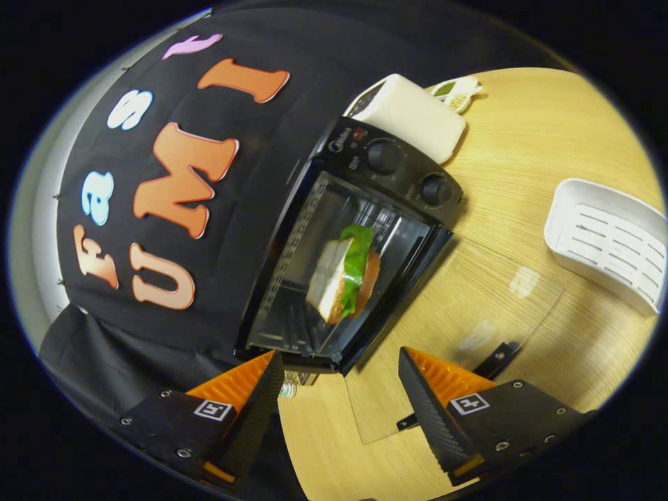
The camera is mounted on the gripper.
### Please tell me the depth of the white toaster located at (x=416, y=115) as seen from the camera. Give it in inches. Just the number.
9.9

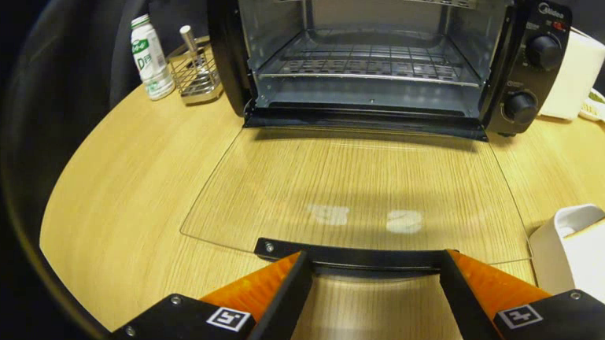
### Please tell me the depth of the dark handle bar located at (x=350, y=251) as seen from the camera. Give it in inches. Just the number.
6.5

